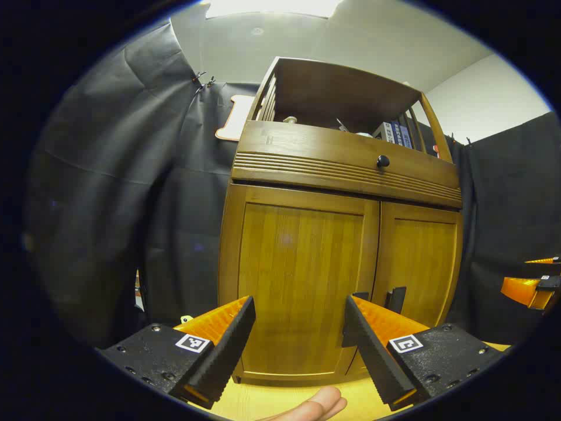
Q1. how far away is the spot at (374, 333) from the camera in this shot
Measure in centimeters.
A1. 7.5

Q2. depth check: the spot at (215, 321) vs the spot at (346, 231), which is farther
A2. spot at (346, 231)

Q3. I need the actual distance from the spot at (253, 188) to the spot at (346, 231), not the on-screen one. Measure in centimeters.
A3. 17.6

Q4. Depth check: is the spot at (276, 280) in front of the spot at (154, 206) from the camera's point of view?
A4. Yep

Q5. Tell me the distance from the viewpoint to the spot at (417, 332). Measure in centimeters.
A5. 5.8

Q6. Estimate the distance from the camera to the spot at (253, 188). Measure in centimeters.
A6. 30.3

Q7. If you stretched a string from the spot at (417, 332) straight to the spot at (215, 321), how long would it be? Measure in centimeters.
A7. 12.3

